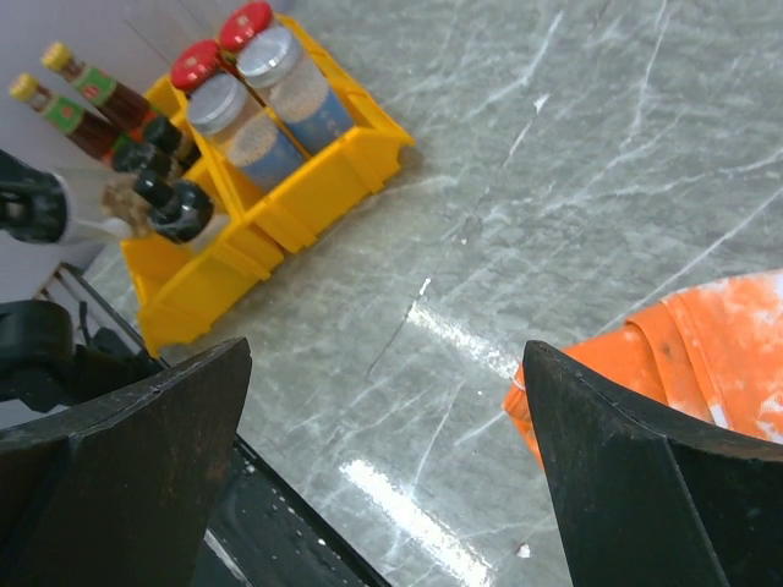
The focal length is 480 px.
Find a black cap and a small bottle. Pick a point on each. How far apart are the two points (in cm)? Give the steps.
Black cap: pixel (148, 186), depth ≈ 41.1 cm
Small bottle: pixel (184, 217), depth ≈ 43.1 cm
Difference across the image ≈ 3.2 cm
Depth difference = 43.1 − 41.1 = 2.0 cm
Total distance = √(difference across the image² + depth difference²) = √(3.2² + 2.0²) = 3.8 cm
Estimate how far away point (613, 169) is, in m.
0.397
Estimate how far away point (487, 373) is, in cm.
36.8
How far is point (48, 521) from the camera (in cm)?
6.6
